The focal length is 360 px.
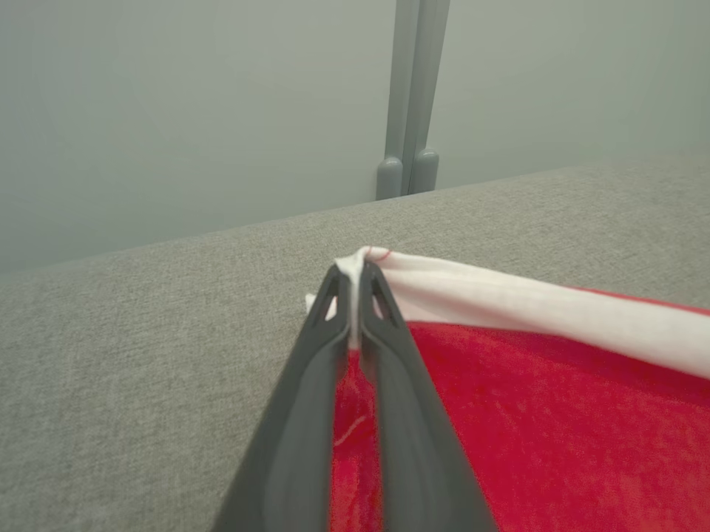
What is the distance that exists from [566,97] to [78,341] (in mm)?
681

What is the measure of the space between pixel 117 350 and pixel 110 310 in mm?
26

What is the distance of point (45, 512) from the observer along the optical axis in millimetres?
97

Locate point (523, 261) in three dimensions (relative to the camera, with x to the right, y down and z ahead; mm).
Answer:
(84, -2, 184)

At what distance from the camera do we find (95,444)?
112mm

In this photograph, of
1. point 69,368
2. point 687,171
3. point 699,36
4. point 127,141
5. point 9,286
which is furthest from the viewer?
point 699,36

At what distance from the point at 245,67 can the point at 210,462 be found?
15.43 inches

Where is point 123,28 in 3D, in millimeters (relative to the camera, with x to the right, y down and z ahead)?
(-219, -226, 319)

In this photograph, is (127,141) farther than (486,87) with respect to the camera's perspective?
No

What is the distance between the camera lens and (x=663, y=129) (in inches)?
27.08

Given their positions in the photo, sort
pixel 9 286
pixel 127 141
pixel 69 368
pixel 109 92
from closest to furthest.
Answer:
pixel 69 368 → pixel 9 286 → pixel 109 92 → pixel 127 141

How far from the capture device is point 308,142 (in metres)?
0.460

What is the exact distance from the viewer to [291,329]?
14.8 cm

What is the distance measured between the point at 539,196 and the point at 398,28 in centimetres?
29.1

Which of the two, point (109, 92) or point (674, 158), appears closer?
point (674, 158)

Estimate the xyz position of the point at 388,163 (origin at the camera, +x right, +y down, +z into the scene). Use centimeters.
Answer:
(4.9, -14.9, 52.1)

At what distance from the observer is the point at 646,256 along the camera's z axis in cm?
18.8

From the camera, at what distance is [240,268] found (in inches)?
7.02

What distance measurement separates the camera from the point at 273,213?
1.664ft

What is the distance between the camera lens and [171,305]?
6.22 inches

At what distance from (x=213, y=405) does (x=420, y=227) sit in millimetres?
143

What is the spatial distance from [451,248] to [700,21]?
71.7cm
